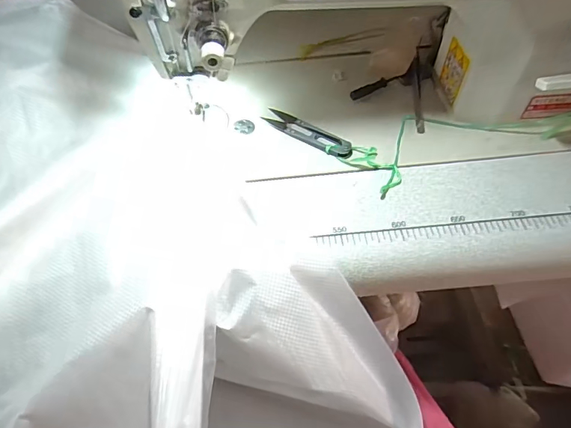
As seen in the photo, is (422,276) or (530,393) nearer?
(422,276)

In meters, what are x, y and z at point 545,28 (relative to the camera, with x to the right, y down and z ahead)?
(0.198, -0.142, 0.332)

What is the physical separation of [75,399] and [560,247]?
37.9 centimetres

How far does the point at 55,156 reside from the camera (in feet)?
1.12

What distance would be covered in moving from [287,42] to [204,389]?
39.9cm

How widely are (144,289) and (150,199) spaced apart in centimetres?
9.1

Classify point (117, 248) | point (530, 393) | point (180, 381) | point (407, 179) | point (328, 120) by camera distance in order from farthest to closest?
1. point (530, 393)
2. point (328, 120)
3. point (407, 179)
4. point (117, 248)
5. point (180, 381)

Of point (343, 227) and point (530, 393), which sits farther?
point (530, 393)

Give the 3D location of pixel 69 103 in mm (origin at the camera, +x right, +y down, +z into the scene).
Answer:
(-197, -100, 372)

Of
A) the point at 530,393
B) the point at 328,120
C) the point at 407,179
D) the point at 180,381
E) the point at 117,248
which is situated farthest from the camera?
the point at 530,393

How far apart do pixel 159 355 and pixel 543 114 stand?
388 millimetres

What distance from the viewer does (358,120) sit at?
42.5 centimetres

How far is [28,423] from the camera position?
266 mm

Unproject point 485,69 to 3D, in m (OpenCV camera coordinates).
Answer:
(0.173, -0.126, 0.374)

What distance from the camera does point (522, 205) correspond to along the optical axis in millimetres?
362

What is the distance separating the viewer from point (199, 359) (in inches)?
10.97

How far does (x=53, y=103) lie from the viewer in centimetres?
36.5

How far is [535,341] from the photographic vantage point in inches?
18.66

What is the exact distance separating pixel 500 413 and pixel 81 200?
2.640 feet

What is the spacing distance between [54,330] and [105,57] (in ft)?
0.92

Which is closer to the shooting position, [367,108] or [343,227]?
[343,227]

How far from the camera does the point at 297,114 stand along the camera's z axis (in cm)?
43.4

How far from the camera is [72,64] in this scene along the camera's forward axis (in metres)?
0.41
